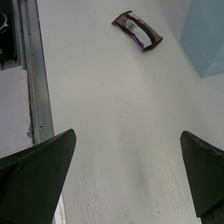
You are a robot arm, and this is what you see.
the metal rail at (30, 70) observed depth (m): 0.415
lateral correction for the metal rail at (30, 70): left
